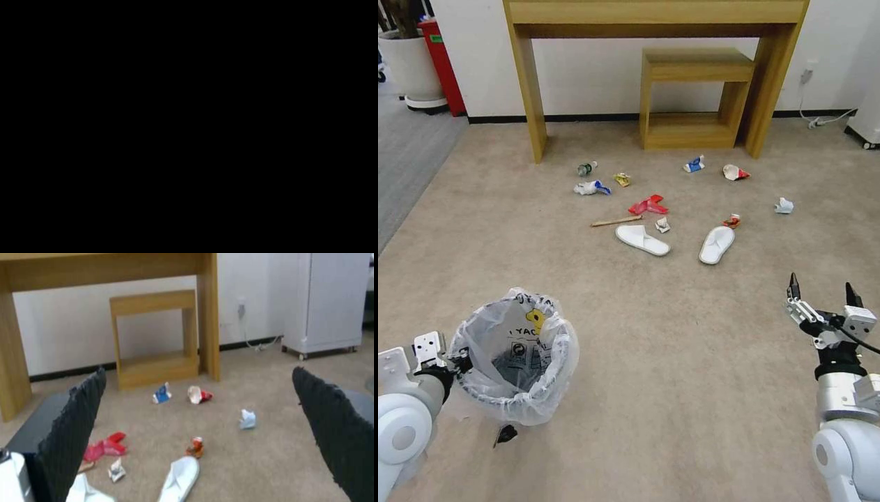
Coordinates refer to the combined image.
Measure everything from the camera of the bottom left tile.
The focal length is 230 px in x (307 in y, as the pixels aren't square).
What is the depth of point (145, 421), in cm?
122.7
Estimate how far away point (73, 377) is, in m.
1.929
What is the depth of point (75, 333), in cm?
192.4
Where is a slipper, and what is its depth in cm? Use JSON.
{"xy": [178, 487], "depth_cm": 78.1}
